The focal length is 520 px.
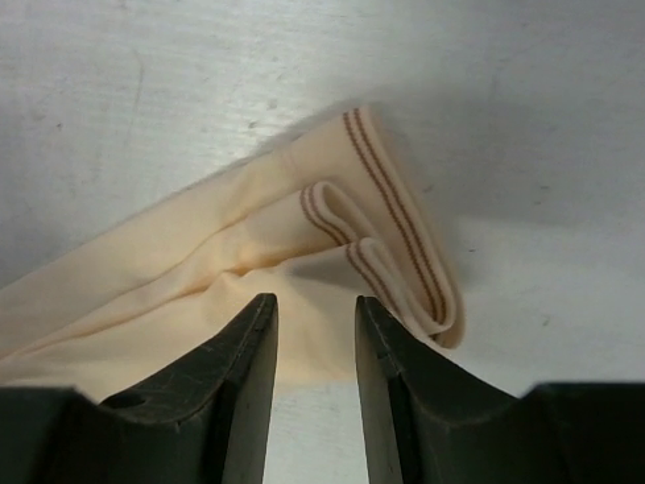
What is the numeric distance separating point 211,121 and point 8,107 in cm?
7.6

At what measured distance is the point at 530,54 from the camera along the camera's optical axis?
0.15 meters

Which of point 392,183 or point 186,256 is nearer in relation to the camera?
point 392,183

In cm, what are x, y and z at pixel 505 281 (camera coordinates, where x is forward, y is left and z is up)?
(19.0, -6.7, -1.4)

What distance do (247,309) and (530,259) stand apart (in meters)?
0.11

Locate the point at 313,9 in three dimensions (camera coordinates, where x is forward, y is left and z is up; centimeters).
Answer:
(15.2, 0.3, 6.9)

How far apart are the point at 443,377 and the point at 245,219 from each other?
0.11 metres

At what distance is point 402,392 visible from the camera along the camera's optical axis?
79mm

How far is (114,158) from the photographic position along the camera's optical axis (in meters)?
0.19

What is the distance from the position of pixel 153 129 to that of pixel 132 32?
0.107 feet

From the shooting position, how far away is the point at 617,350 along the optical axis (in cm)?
19.8

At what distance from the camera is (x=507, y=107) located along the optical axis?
15.9cm

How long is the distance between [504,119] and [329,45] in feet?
0.19

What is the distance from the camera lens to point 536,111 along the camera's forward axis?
158mm

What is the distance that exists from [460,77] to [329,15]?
0.144 ft

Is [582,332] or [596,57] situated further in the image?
[582,332]

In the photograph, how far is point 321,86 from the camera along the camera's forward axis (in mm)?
164

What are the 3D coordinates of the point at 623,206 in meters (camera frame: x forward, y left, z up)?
(0.169, -0.098, 0.012)

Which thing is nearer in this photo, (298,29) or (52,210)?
(298,29)

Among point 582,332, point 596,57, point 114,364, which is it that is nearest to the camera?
point 596,57

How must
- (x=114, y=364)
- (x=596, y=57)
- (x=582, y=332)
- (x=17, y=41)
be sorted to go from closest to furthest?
(x=596, y=57) < (x=17, y=41) < (x=582, y=332) < (x=114, y=364)

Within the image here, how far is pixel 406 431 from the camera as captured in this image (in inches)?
2.53

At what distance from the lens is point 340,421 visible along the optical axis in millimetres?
240
